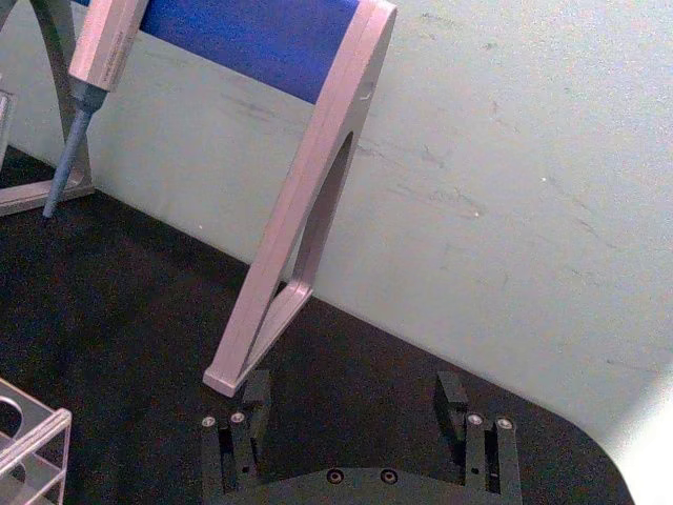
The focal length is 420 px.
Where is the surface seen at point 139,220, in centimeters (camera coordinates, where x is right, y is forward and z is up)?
(-21.6, 45.7, 3.6)

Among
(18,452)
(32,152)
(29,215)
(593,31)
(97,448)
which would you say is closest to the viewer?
(18,452)

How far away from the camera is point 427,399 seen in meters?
0.366

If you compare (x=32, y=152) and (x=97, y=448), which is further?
(x=32, y=152)

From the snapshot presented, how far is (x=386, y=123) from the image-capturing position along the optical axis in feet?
1.231

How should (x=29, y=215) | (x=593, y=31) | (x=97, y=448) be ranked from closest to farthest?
1. (x=97, y=448)
2. (x=593, y=31)
3. (x=29, y=215)

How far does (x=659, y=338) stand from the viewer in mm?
373

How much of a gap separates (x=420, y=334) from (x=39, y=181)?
452 mm

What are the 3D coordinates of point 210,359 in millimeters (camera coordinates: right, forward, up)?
(-95, 319, -82)

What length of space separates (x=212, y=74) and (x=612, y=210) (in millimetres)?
388

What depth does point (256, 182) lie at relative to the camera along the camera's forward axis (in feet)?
1.417

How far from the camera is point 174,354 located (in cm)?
31.1

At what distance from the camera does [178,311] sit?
1.157ft

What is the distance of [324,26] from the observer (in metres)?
0.253

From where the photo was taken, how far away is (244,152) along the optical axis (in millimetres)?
424

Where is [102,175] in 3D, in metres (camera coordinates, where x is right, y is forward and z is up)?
(-0.270, 0.480, 0.091)

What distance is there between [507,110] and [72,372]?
0.381m

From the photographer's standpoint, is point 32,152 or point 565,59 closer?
point 565,59

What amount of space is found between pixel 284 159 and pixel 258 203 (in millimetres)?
57

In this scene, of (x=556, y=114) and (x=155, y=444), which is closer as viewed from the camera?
(x=155, y=444)

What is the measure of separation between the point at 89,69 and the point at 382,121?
23.0cm

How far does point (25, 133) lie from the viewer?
0.500 meters

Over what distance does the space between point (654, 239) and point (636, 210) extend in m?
0.030
